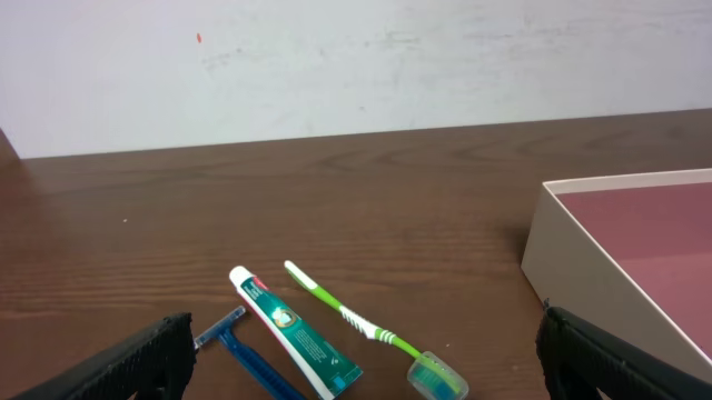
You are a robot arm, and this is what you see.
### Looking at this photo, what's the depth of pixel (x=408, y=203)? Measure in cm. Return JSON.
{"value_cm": 43.2}

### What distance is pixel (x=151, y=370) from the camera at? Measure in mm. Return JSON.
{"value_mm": 77}

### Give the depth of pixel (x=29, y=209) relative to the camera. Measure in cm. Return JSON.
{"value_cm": 47.5}

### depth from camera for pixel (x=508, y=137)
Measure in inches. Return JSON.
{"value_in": 22.4}

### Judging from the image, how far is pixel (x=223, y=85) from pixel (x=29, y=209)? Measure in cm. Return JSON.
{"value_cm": 30.8}

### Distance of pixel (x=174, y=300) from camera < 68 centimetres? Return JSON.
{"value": true}

